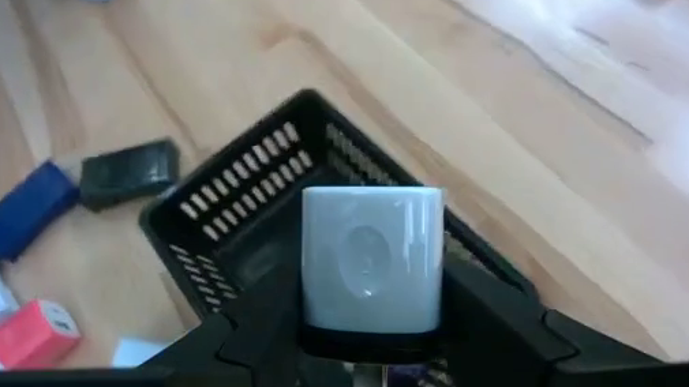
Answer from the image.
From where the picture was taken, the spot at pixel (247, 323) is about 2.8 in away.
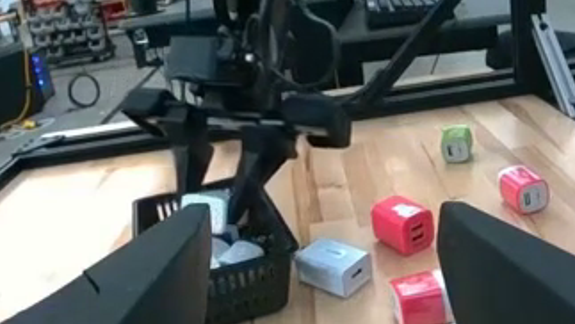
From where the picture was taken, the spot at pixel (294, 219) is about 21.5 in away.
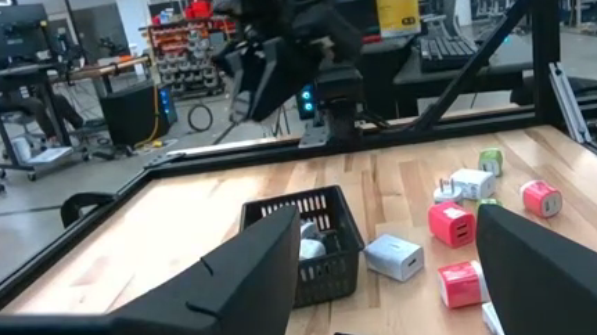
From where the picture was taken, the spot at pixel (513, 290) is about 3.3 in away.
